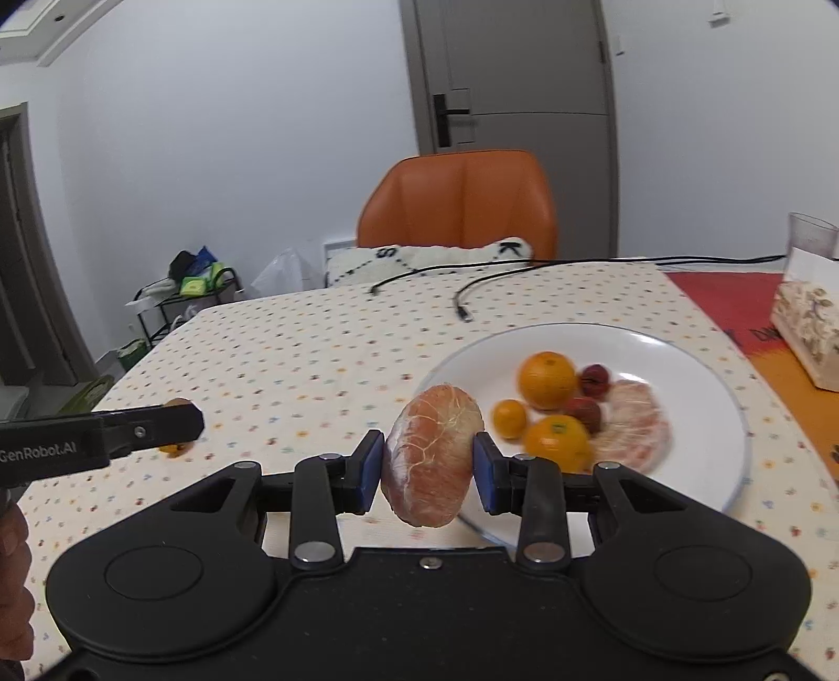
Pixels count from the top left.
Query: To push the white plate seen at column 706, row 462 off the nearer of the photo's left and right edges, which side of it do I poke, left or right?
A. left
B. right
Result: A
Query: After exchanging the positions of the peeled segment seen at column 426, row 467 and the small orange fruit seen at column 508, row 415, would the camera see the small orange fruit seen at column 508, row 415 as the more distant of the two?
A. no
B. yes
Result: A
